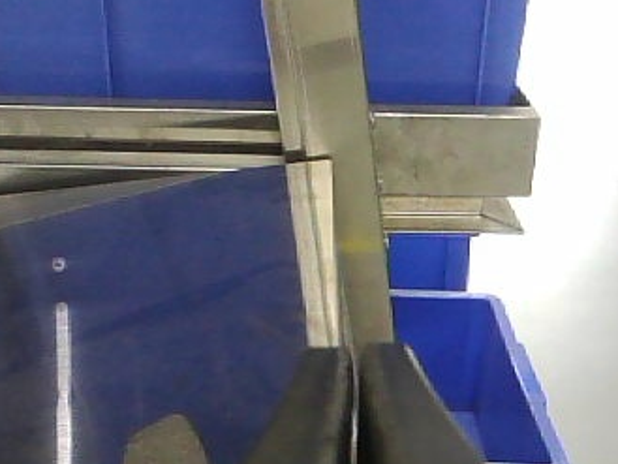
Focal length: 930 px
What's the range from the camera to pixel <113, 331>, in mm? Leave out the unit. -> 473
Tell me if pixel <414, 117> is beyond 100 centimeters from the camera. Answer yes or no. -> No
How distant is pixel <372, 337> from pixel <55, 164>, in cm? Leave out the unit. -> 26.8
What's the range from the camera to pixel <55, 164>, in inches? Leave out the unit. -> 27.1
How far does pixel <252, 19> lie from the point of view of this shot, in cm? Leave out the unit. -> 71.5
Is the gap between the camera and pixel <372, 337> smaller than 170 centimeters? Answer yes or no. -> Yes
